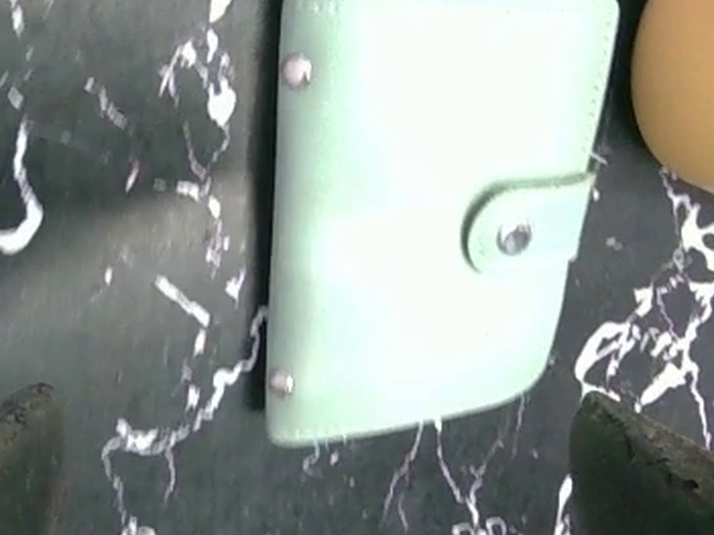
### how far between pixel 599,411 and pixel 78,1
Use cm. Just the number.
11.7

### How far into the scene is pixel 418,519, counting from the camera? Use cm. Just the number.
26.3

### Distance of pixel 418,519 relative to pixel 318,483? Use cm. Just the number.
4.2

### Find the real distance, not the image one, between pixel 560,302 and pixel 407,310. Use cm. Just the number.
5.0

